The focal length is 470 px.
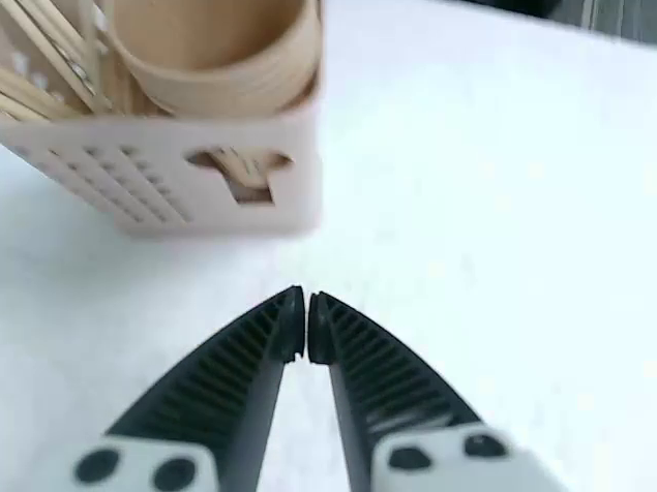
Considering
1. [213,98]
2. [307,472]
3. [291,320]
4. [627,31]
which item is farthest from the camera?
[627,31]

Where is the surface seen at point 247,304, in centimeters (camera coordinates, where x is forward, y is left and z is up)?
(30.9, 5.3, -3.9)

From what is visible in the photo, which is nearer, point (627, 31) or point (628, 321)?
point (628, 321)

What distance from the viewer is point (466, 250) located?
315mm

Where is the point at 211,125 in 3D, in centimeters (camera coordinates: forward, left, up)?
(17.4, 4.3, 4.5)

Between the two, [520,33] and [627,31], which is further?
[627,31]

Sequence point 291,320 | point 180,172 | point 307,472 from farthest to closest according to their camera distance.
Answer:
point 307,472
point 180,172
point 291,320

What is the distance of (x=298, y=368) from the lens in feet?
0.977

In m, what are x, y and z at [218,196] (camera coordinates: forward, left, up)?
(0.247, 0.058, 0.026)

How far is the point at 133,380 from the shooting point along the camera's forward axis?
0.298 metres

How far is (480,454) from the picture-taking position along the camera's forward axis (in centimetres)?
7.8

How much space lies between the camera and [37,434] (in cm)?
29.1

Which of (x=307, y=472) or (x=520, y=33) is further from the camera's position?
(x=520, y=33)

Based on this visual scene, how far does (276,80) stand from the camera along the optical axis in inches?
6.40

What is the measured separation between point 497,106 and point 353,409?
1.015 feet

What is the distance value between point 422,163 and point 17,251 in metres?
0.285

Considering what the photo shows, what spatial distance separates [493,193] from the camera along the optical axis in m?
0.325

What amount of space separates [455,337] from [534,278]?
2.64 inches

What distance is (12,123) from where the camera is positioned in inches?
7.12

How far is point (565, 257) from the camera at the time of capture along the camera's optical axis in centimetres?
31.2

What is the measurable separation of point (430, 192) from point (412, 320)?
0.299 ft

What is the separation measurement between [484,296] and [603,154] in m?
0.139

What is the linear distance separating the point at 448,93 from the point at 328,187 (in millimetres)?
117
